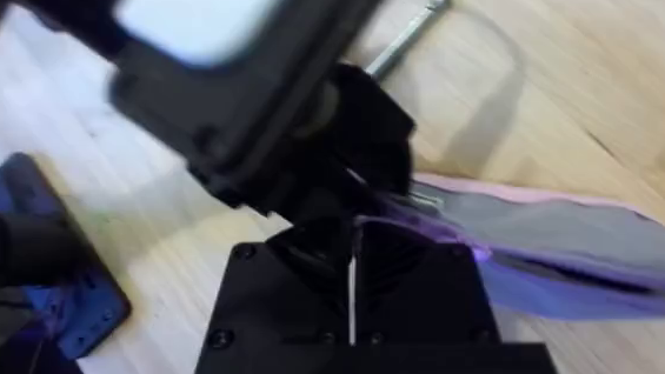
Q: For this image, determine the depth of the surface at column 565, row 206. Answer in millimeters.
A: 284
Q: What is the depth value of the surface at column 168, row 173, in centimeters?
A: 39.9
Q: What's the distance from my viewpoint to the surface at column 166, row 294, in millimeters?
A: 381
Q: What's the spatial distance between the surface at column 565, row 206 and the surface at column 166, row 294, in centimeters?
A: 32.6
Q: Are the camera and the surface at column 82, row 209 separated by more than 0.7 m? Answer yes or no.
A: no
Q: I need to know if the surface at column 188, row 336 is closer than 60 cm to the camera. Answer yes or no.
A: yes
